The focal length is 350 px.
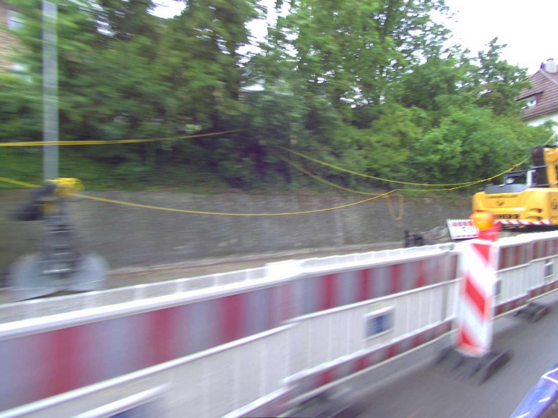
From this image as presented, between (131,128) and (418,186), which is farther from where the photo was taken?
(418,186)

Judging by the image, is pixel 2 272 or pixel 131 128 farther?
pixel 131 128

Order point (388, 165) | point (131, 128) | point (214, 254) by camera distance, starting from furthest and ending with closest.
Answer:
point (388, 165) → point (214, 254) → point (131, 128)

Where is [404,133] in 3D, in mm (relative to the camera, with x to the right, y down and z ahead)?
(5816, -3401, 16126)

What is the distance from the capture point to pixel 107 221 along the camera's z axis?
883 cm

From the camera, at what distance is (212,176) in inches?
443

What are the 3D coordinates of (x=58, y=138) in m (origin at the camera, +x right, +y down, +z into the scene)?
(-5.57, -1.72, 8.68)

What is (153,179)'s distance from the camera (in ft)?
32.8

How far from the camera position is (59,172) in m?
8.48

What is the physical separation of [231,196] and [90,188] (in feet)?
13.5

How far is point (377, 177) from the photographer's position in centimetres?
1568

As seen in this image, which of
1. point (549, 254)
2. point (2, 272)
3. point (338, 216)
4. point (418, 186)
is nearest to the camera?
point (549, 254)

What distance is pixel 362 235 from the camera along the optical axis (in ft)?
47.3

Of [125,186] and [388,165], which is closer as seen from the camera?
[125,186]

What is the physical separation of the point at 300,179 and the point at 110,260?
7.39m

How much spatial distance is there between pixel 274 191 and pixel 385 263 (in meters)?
4.43

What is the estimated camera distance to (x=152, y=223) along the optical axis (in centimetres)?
954

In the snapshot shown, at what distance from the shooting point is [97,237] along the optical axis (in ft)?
28.2

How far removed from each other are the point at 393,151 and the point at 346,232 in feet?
14.2

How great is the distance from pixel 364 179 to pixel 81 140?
37.3 ft

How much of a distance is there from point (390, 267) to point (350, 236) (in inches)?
136

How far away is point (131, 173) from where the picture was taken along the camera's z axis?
9247 mm

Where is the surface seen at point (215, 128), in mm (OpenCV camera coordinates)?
(-2248, -2729, 12166)
